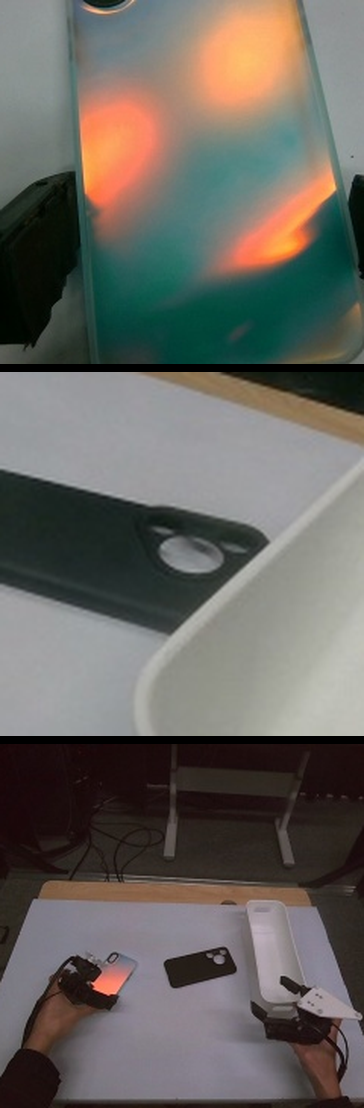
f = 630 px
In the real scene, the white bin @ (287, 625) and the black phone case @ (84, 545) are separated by 4.9 inches, point to point.
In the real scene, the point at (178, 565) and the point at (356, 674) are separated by 3.4 inches, point to point.
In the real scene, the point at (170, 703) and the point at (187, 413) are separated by 13.2 inches, point to point.
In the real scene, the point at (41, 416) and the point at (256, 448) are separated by 5.6 inches, point to point.
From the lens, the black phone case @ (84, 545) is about 11.1 inches away.
